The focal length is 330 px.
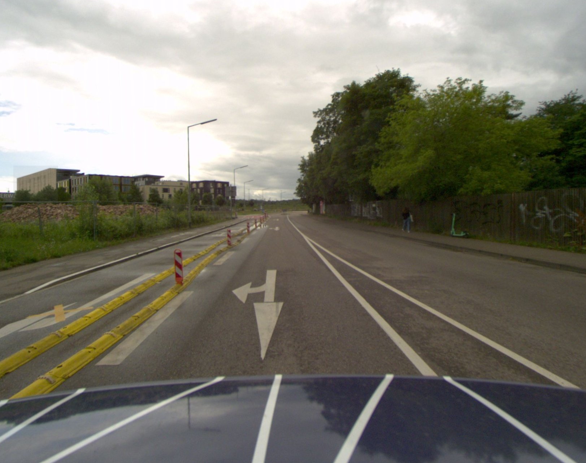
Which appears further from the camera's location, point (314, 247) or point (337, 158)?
point (337, 158)

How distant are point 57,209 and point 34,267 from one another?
2783cm

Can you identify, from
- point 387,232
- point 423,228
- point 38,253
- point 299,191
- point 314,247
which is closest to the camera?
point 38,253

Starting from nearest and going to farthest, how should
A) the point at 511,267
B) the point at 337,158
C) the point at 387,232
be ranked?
the point at 511,267, the point at 387,232, the point at 337,158

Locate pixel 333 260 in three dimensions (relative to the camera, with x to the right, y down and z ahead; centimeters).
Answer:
(124, 89, 1061)

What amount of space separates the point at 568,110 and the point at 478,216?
54545mm

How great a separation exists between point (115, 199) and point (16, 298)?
67.6 metres

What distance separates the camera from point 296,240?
16.7 metres

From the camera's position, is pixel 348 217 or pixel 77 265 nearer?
pixel 77 265

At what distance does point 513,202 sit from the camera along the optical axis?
1358 cm

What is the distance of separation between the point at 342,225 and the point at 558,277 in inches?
831

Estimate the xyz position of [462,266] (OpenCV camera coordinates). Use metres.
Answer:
(4.90, 0.98, 9.87)

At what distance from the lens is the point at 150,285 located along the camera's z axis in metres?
7.46

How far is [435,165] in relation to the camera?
16679 mm

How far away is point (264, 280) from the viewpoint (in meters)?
7.83

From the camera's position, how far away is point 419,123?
17449mm

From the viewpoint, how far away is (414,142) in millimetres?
16597

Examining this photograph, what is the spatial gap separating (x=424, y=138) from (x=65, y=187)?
73.9m

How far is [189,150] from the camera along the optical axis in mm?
25842

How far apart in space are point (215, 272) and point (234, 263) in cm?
143

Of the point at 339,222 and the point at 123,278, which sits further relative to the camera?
the point at 339,222

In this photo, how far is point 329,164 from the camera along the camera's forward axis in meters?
32.3

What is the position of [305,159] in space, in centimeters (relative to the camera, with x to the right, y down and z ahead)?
(241, -1470, 6619)
